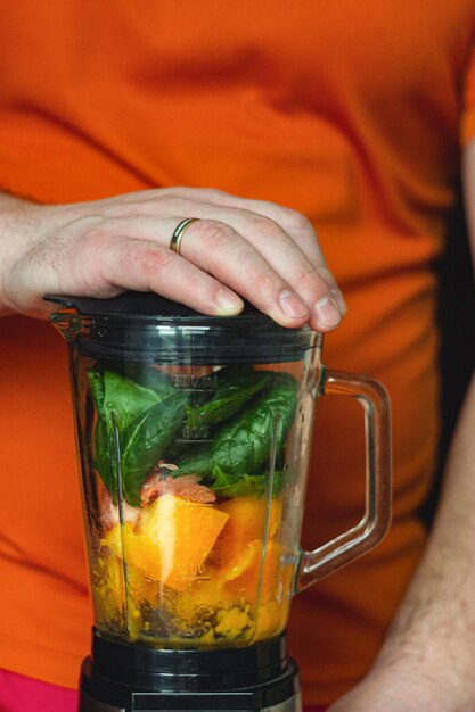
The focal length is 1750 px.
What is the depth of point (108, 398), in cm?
88.5
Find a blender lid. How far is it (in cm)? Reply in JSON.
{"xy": [174, 332], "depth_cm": 86.7}
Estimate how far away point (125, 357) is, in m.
0.88
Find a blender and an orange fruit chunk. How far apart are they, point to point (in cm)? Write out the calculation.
Blender: at (202, 497), depth ≈ 86.7 cm
Orange fruit chunk: at (173, 540), depth ≈ 87.2 cm
Gap across the image ≈ 2.6 cm
Depth gap = 87.2 - 86.7 = 0.5 cm
Distance = √(gap across the image² + depth gap²) = √(2.6² + 0.5²) = 2.6 cm
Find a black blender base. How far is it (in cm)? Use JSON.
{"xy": [188, 678], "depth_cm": 87.9}
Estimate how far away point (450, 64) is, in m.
1.12
